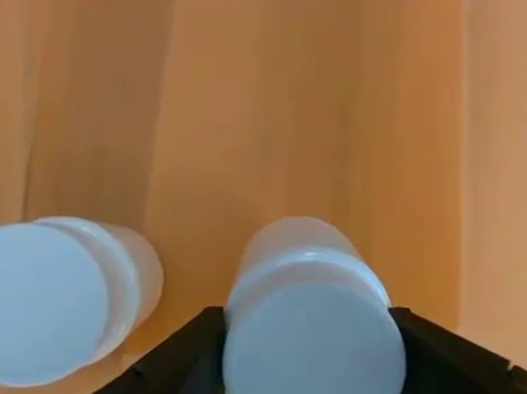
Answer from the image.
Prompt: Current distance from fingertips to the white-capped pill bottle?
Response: 2.5cm.

